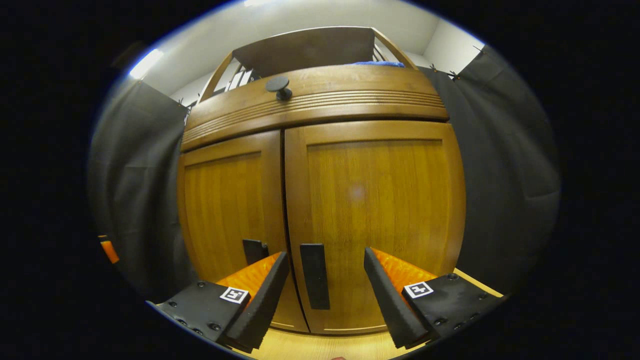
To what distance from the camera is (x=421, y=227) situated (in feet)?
0.643

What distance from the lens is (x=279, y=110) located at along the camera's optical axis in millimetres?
241

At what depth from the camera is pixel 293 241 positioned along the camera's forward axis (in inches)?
8.92

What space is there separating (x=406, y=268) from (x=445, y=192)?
171mm

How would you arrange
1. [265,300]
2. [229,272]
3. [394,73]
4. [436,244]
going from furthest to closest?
[229,272], [394,73], [436,244], [265,300]

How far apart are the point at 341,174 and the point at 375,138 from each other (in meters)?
0.078

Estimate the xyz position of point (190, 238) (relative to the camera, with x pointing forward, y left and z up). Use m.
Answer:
(0.254, 0.296, -0.140)

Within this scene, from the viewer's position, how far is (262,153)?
0.794 feet

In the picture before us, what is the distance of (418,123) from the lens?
0.671 feet

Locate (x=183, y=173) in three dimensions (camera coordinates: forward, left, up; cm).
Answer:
(25.9, 30.9, 2.6)

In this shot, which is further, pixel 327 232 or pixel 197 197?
pixel 197 197

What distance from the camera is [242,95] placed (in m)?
0.259

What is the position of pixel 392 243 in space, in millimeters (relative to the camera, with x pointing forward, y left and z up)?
(202, -104, -98)

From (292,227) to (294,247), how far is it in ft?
0.119

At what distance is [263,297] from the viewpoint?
67mm

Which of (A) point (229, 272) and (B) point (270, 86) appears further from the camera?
(A) point (229, 272)

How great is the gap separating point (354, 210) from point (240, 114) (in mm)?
279

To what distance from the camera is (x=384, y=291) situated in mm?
74

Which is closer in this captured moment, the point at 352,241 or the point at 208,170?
the point at 352,241

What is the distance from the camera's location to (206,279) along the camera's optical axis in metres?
0.252

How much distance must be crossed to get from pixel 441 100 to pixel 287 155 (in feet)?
1.035

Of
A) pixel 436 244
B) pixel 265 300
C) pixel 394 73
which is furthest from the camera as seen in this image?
pixel 394 73

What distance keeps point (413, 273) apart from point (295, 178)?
0.647 ft
